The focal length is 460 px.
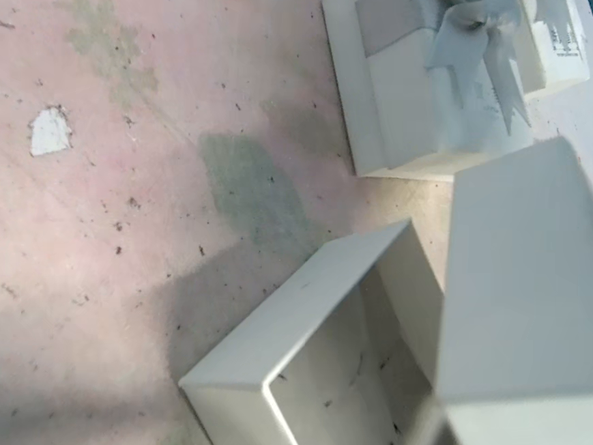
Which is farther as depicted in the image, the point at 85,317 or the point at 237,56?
the point at 237,56

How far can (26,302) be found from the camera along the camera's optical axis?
8.4 centimetres

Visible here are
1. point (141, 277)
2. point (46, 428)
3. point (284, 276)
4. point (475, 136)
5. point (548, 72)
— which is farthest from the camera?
point (548, 72)

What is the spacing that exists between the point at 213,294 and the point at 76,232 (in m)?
0.039

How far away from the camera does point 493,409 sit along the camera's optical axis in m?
0.069

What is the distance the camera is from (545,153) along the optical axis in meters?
0.119

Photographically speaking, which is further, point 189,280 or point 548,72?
point 548,72

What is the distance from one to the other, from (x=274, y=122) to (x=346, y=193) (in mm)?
38

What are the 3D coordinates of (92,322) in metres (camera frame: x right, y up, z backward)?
(-0.045, -0.021, -0.093)

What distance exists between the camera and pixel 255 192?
139mm

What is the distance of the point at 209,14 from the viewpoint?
140 mm

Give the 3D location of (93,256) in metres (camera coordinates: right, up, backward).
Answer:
(-0.046, -0.007, -0.097)

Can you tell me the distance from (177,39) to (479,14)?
107mm

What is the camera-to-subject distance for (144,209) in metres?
0.109

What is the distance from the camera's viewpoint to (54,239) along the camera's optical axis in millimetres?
91

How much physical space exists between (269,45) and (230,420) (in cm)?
11.2

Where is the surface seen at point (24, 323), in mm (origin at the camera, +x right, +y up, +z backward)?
(-55, -19, -83)

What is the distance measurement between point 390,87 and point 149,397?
4.75 inches

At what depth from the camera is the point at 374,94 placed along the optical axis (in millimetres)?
169

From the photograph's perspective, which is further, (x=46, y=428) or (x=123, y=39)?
(x=123, y=39)

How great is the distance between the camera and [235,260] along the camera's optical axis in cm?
12.7

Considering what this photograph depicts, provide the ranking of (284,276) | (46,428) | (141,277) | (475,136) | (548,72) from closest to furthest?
(46,428) → (141,277) → (284,276) → (475,136) → (548,72)

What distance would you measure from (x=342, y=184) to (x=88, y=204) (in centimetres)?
9.6
